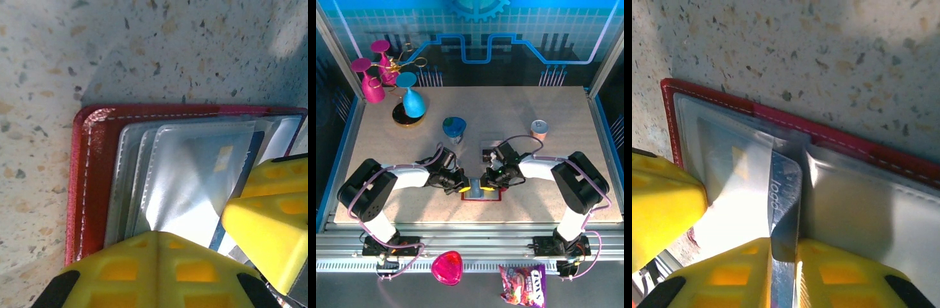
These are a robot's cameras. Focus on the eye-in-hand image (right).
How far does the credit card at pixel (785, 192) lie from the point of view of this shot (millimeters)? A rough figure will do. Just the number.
80
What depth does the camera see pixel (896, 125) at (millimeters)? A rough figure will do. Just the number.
60
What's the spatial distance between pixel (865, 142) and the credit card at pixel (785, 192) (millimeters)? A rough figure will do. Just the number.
30
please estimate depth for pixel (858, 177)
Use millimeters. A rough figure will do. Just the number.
64
